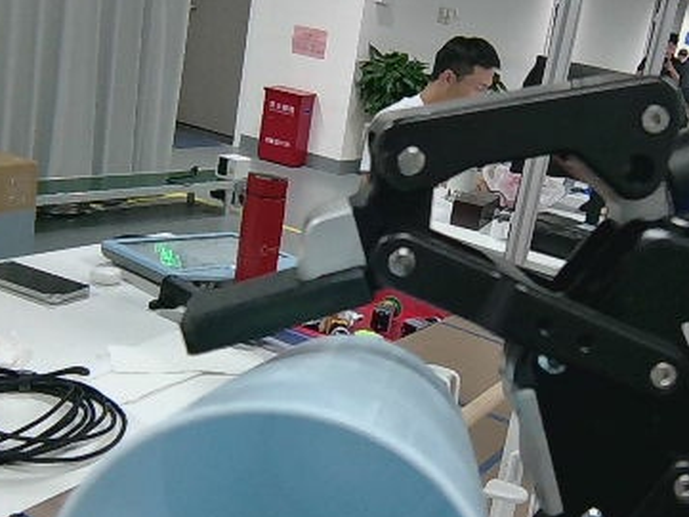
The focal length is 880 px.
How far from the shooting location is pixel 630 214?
0.177 m

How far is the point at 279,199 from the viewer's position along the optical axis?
1.368 metres

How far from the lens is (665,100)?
0.167 metres

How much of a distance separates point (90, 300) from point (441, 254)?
1.274 m

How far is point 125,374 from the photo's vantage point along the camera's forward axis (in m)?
1.143

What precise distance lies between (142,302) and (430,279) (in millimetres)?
1272

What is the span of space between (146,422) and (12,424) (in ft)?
0.453

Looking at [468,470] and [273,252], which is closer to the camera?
[468,470]

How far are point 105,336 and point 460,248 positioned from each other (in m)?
1.142

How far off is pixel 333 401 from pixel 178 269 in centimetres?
133.3

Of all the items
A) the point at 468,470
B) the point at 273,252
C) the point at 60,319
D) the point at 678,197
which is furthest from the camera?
the point at 273,252

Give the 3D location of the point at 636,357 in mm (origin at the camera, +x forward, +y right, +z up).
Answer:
(171, 58, -20)

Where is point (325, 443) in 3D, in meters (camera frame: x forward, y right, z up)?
(0.215, -0.005, -0.045)

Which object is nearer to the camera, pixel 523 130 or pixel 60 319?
pixel 523 130

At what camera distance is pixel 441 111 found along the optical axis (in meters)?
0.165

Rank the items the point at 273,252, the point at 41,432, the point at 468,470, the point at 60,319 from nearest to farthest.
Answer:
1. the point at 468,470
2. the point at 41,432
3. the point at 60,319
4. the point at 273,252

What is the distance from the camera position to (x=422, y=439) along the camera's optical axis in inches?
6.06

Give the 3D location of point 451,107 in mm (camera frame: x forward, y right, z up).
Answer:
(167, 20, 29)

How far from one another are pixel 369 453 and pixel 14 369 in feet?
3.251

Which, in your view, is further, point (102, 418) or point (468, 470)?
point (102, 418)

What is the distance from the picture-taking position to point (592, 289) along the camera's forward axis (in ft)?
0.586

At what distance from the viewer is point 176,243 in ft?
5.264

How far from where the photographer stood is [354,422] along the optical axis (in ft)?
0.484
